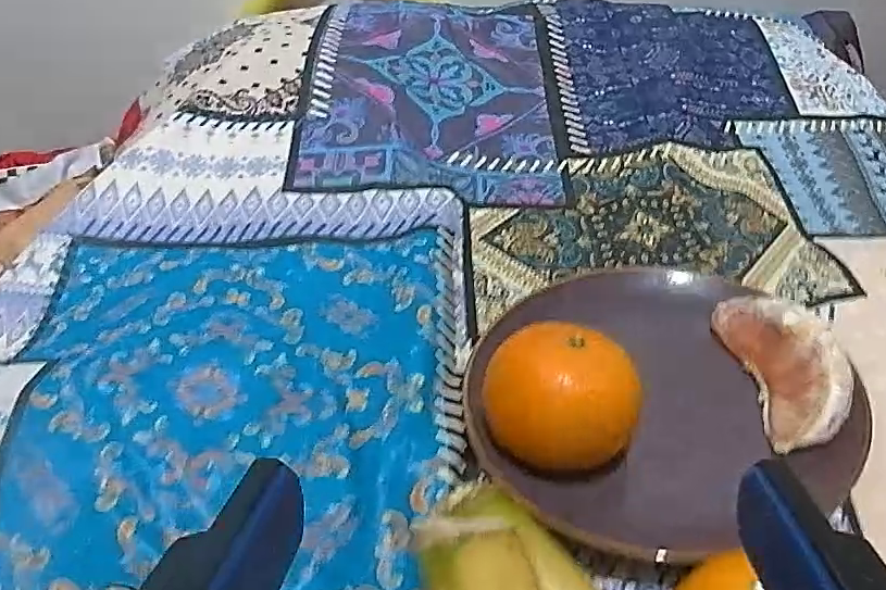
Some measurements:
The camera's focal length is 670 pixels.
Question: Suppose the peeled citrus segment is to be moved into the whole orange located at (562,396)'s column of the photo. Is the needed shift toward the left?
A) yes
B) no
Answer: A) yes

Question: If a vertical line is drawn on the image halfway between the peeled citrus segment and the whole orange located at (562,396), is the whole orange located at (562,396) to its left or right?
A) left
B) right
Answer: A) left

